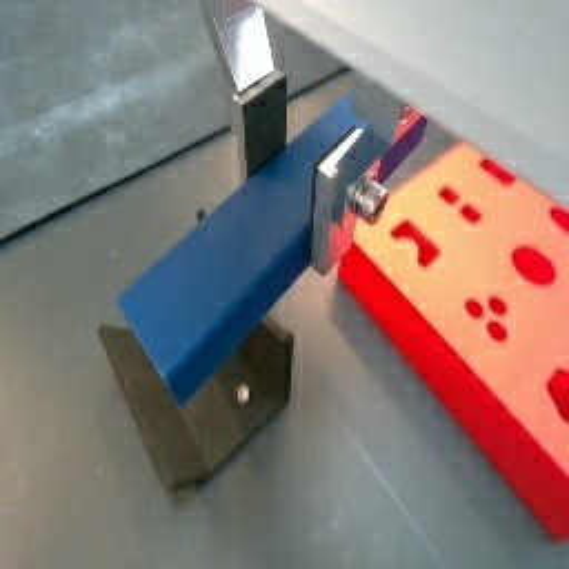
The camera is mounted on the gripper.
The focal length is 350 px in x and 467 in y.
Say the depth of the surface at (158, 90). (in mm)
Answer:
433
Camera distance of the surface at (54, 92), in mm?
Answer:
385
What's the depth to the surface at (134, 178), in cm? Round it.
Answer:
42
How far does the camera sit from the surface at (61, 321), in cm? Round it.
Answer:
32
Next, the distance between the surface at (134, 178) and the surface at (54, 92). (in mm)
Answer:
106
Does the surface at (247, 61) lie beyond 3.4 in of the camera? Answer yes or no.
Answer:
yes
